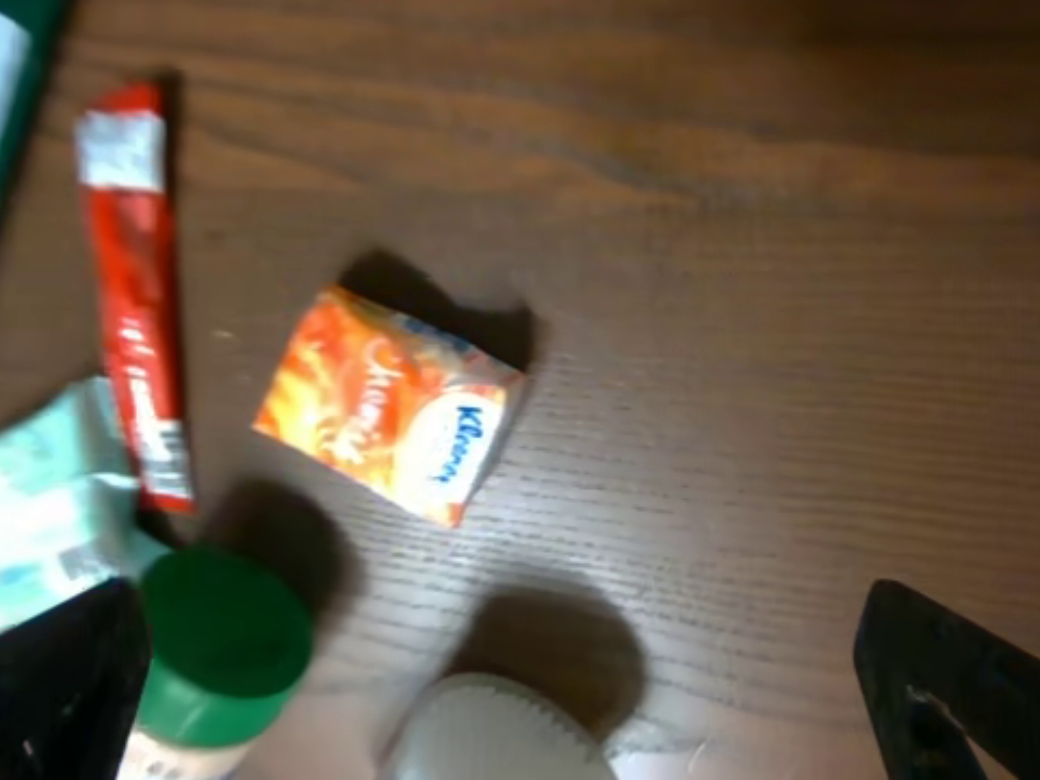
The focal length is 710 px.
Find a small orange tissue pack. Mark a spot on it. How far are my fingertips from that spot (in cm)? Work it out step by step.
Where the fingertips would meet: pixel (492, 645), depth ≈ 9.5 cm
Small orange tissue pack: pixel (393, 399), depth ≈ 21.1 cm
Forward = object depth - fingertip depth = 21.1 - 9.5 = 11.6 cm
Right of the fingertips ≈ -3.0 cm
Down from the fingertips ≈ -3.1 cm
Straight-line distance = √(forward² + right² + down²) = √(11.6² + (-3.0)² + (-3.1)²) = 12.4 cm
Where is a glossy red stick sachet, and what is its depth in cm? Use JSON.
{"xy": [122, 126], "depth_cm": 23.3}
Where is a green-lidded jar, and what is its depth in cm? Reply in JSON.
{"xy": [224, 614], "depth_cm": 23.9}
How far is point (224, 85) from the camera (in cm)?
23.7
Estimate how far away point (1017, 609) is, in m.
0.215
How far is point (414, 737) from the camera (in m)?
0.214
